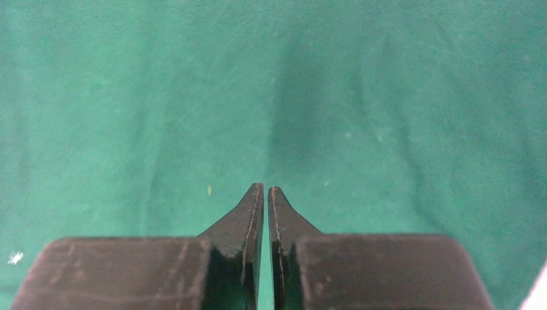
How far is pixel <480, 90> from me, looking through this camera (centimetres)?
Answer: Close to 16.1 cm.
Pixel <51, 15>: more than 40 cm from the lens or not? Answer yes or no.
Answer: no
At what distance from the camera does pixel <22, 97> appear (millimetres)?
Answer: The depth is 176 mm.
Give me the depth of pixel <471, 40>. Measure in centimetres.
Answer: I'd estimate 15.3 cm.
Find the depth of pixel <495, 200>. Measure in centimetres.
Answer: Somewhere near 18.2 cm.
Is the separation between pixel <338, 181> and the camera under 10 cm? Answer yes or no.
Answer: no
